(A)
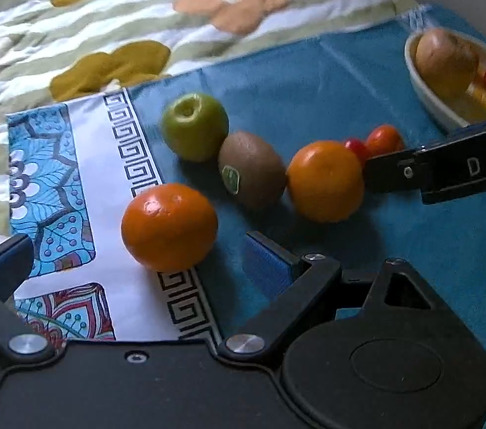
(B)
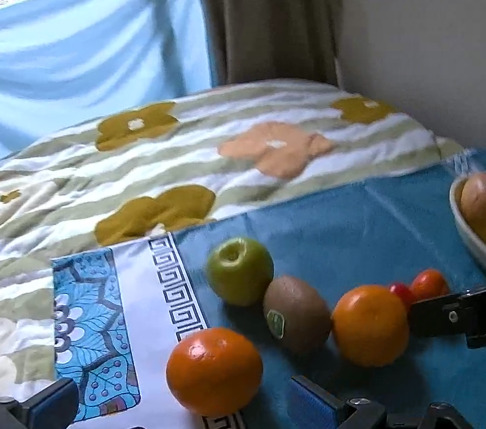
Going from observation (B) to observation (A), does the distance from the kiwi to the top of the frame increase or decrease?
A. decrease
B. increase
A
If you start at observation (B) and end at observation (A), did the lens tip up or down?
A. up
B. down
B
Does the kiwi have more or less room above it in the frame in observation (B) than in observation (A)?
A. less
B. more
B
